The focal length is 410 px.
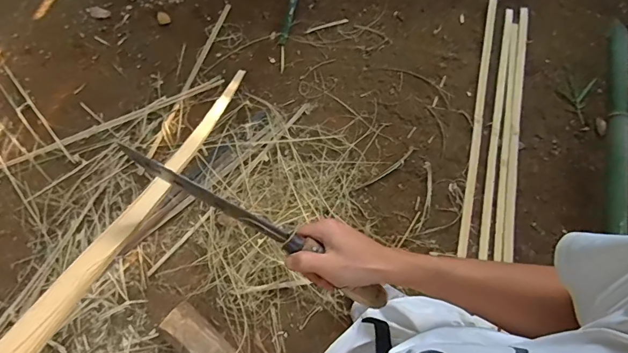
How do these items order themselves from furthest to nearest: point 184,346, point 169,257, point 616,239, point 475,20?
1. point 475,20
2. point 169,257
3. point 184,346
4. point 616,239

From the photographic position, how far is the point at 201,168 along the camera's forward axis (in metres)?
1.61

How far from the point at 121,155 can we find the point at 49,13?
878 mm

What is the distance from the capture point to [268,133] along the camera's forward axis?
166.0 cm

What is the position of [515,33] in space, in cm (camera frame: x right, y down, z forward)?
(87.8, -62.3, 176.7)

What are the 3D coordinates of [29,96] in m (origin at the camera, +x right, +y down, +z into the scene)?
(-1.244, -0.349, 1.774)

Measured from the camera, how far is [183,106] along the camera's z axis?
172.1 centimetres

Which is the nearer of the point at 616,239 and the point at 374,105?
the point at 616,239

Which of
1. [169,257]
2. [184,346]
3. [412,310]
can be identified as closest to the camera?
[412,310]

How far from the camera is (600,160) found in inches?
61.79

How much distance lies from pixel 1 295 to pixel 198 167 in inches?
34.65

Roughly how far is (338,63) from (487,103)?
2.093 feet

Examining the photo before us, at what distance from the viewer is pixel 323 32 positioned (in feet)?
6.05

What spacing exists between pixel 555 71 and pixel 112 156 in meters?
1.88

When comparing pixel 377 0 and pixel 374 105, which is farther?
pixel 377 0

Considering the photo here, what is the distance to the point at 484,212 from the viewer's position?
1524mm

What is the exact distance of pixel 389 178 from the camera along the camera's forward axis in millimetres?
1576

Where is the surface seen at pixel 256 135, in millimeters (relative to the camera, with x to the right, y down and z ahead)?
(-234, -166, 1659)

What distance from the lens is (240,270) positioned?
1482 mm

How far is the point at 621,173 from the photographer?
1.44 m

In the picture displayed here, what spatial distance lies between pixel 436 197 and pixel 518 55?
75.1 centimetres

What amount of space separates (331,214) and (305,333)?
0.43 metres

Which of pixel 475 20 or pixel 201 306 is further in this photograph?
pixel 475 20
